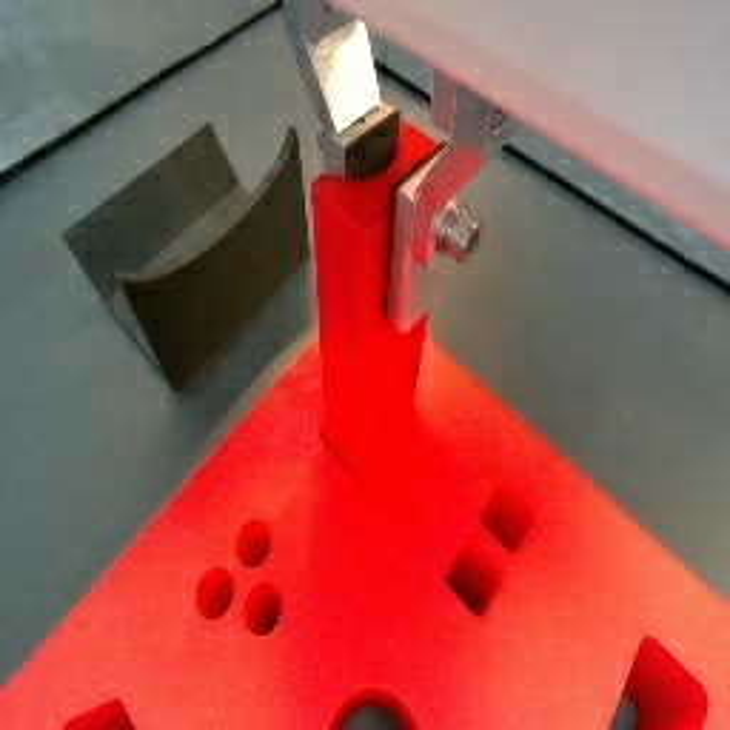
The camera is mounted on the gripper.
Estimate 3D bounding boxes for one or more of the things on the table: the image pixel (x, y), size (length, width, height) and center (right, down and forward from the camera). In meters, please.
1. dark gray curved block: [183, 255], [0.116, 0.104, 0.067], [-0.114, -0.067, 0.284] m

